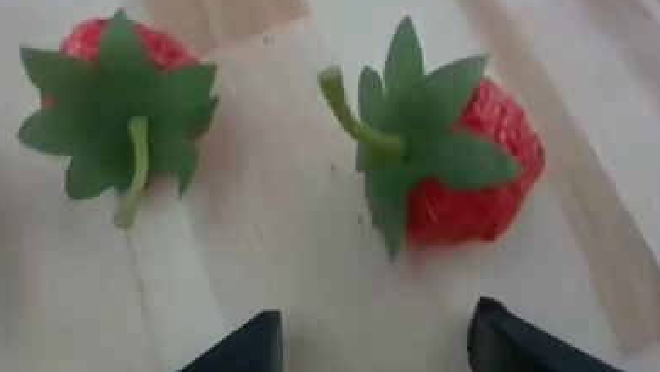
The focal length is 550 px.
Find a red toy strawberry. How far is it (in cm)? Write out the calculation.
Location: (126, 112)
Opposite edges: (66, 183), (155, 31)
Size in the image = sqrt((155 - 66)^2 + (183 - 31)^2) = 176 px
Physical size ≈ 3.4 cm
Distance from the camera = focal length * physical size / size in the image = 550 * 3.4 / 176 = 10.6 cm
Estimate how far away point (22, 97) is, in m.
0.135
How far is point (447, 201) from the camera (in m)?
0.098
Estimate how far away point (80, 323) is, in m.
0.117
